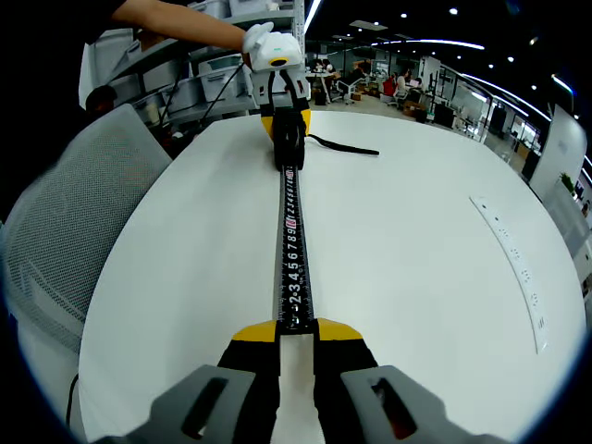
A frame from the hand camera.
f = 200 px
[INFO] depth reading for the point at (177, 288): 0.155 metres
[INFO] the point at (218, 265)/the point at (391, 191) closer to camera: the point at (218, 265)
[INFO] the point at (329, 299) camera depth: 0.152 metres
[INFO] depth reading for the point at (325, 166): 0.291 metres
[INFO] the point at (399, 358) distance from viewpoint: 0.112 metres
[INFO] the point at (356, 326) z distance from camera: 0.135 metres
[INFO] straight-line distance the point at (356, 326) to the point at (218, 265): 0.135 metres
